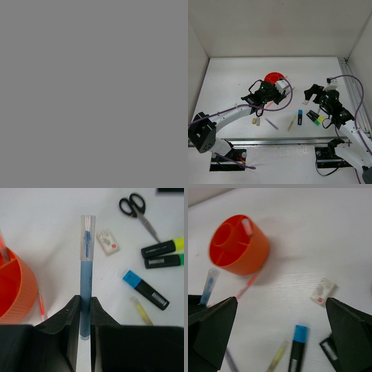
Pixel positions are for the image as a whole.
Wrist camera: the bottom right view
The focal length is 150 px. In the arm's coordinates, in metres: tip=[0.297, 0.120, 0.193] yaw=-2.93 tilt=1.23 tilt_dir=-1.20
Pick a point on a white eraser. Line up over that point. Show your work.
White eraser: at (323, 290)
Where the gripper would land: (320, 317)
Offset right in the picture ≈ 0.014 m
Offset up in the picture ≈ 0.053 m
Picture right, in the arm's axes = (cos(yaw), sin(yaw)) = (cos(-2.93), sin(-2.93)) = (-0.978, -0.210)
Picture up, in the arm's axes = (-sin(yaw), cos(yaw)) = (0.210, -0.978)
Move = offset right * picture right + offset up * picture up = 0.014 * (-0.978, -0.210) + 0.053 * (0.210, -0.978) = (-0.003, -0.055) m
Target = tip + move = (0.297, 0.120) + (-0.003, -0.055) = (0.294, 0.065) m
Distance to move = sqrt((-0.003)^2 + (-0.055)^2) = 0.055 m
Lined up before the move (within 0.02 m)? 0.055 >= 0.02, so no
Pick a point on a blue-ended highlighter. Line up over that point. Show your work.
Blue-ended highlighter: at (296, 349)
Where the gripper would land: (320, 317)
Offset right in the picture ≈ -0.051 m
Offset up in the picture ≈ -0.062 m
Picture right, in the arm's axes = (cos(yaw), sin(yaw)) = (cos(-2.93), sin(-2.93)) = (-0.978, -0.210)
Picture up, in the arm's axes = (-sin(yaw), cos(yaw)) = (0.210, -0.978)
Move = offset right * picture right + offset up * picture up = -0.051 * (-0.978, -0.210) + (-0.062) * (0.210, -0.978) = (0.037, 0.071) m
Target = tip + move = (0.297, 0.120) + (0.037, 0.071) = (0.334, 0.191) m
Distance to move = sqrt(0.037^2 + 0.071^2) = 0.080 m
Lined up before the move (within 0.02 m)? 0.080 >= 0.02, so no
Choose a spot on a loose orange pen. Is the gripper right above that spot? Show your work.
Loose orange pen: at (248, 284)
Where the gripper would land: (320, 317)
Offset right in the picture ≈ -0.195 m
Offset up in the picture ≈ 0.101 m
Picture right, in the arm's axes = (cos(yaw), sin(yaw)) = (cos(-2.93), sin(-2.93)) = (-0.978, -0.210)
Picture up, in the arm's axes = (-sin(yaw), cos(yaw)) = (0.210, -0.978)
Move = offset right * picture right + offset up * picture up = -0.195 * (-0.978, -0.210) + 0.101 * (0.210, -0.978) = (0.212, -0.058) m
Target = tip + move = (0.297, 0.120) + (0.212, -0.058) = (0.509, 0.062) m
Distance to move = sqrt(0.212^2 + (-0.058)^2) = 0.220 m
Lined up (within 0.02 m)? 0.220 >= 0.02, so no
